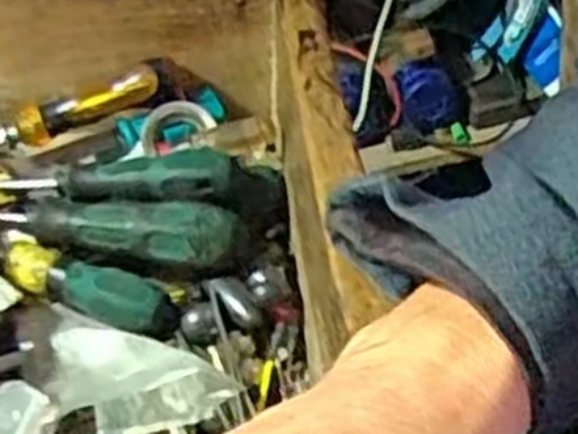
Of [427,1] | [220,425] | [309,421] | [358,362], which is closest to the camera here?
[309,421]

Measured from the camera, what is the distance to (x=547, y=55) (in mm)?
772

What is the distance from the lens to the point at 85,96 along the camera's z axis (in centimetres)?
50.7

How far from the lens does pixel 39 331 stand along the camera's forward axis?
0.46m

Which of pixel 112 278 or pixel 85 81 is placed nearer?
pixel 112 278

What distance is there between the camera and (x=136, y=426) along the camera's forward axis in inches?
16.75

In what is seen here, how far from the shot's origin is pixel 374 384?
0.829ft

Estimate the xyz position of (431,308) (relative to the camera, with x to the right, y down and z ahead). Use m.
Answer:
(0.038, 0.025, 0.277)

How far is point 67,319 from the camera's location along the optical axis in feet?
1.50

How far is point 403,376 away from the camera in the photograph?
0.25 m

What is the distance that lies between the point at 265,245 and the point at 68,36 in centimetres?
13.3

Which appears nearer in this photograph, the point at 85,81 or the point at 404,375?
the point at 404,375

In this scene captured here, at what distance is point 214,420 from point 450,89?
430 millimetres

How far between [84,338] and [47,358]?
22 mm

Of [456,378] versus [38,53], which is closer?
[456,378]

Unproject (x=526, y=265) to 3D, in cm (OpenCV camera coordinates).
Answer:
(6.3, 1.3, 27.2)

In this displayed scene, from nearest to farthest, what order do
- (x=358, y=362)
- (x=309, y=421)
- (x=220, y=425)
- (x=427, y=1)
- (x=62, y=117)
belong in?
(x=309, y=421)
(x=358, y=362)
(x=220, y=425)
(x=62, y=117)
(x=427, y=1)

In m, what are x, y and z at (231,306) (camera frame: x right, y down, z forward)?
(-0.025, 0.039, 0.452)

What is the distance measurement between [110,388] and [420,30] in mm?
441

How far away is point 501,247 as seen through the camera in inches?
10.81

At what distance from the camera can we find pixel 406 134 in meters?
0.79

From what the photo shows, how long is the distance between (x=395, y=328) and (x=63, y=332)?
21.7 cm

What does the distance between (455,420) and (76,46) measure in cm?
31.4
